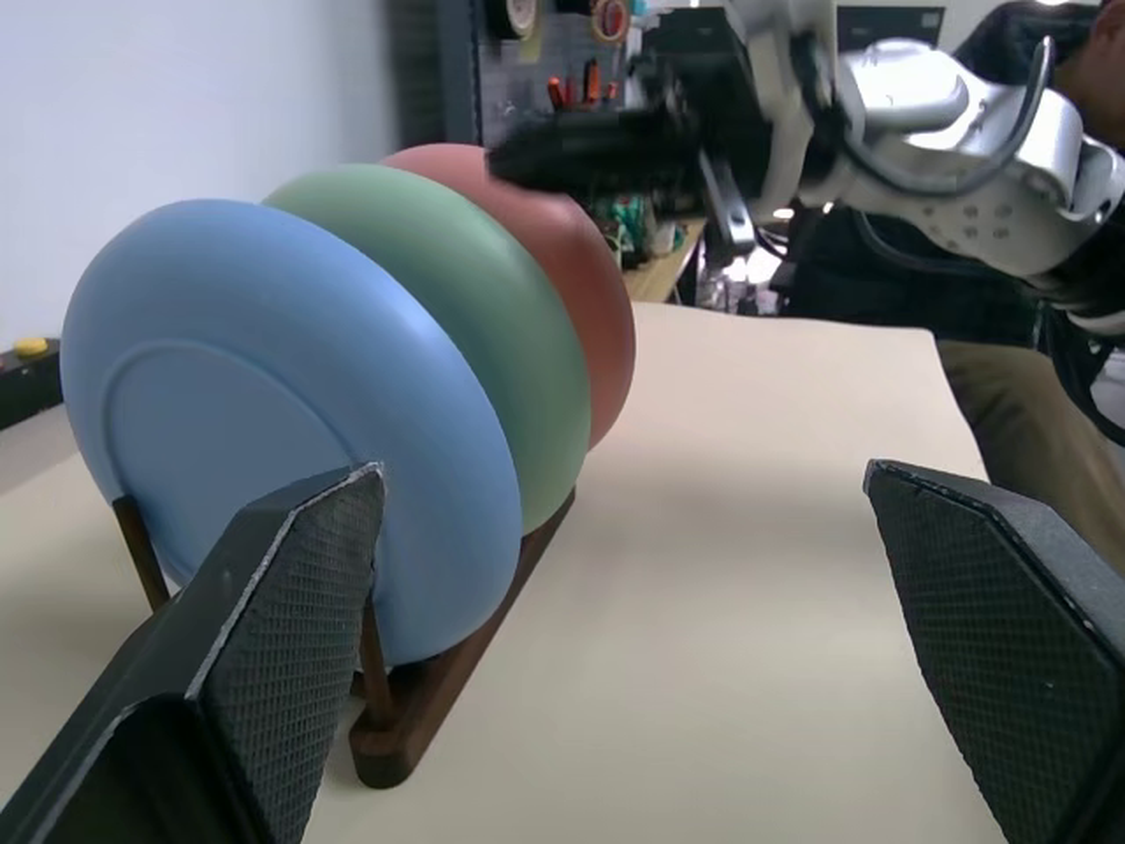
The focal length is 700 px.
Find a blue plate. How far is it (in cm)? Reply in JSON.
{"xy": [243, 359], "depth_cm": 20.5}
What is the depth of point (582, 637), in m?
0.314
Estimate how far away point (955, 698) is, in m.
0.081
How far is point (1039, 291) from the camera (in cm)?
33.6
